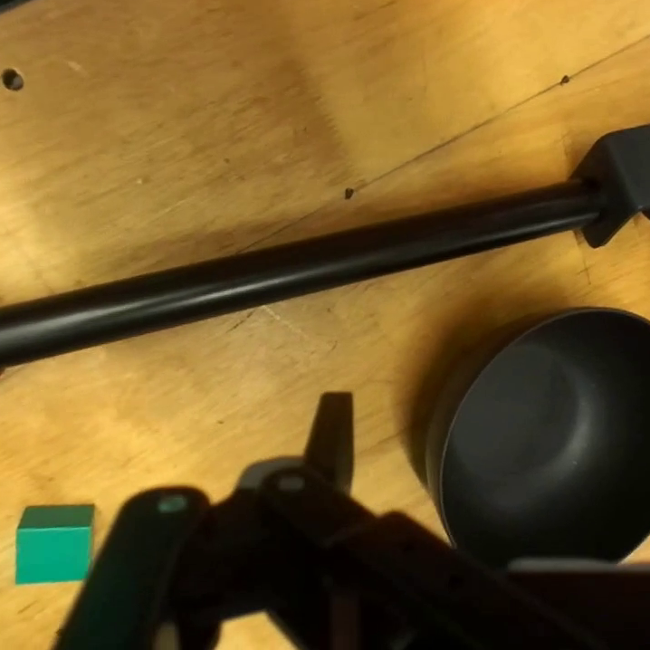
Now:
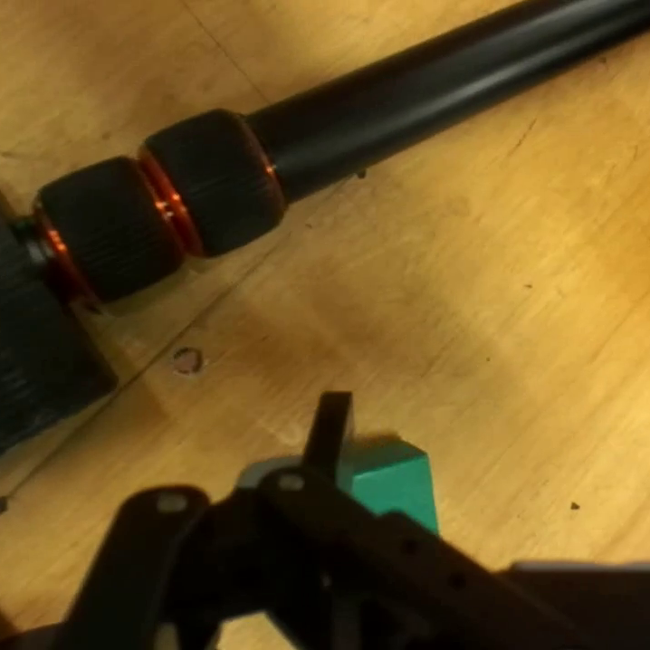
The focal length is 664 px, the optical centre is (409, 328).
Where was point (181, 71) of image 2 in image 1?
out of view
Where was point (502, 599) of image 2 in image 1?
on the gripper
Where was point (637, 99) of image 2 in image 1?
[345, 308]
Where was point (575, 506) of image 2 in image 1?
hidden
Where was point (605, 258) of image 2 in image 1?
[290, 413]
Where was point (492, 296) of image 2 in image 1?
[188, 424]
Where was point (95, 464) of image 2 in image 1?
out of view
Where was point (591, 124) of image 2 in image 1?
[301, 321]
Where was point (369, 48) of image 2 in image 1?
[126, 247]
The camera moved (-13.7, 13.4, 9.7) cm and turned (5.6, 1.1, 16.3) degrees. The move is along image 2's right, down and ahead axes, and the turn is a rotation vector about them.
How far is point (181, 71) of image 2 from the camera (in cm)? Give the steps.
Same point in image 1: out of view, so can't triangulate
Depth: about 21.5 cm
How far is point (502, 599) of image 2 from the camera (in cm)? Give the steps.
Same point in image 1: it moves with the camera, so can't triangulate
Depth: about 7.9 cm
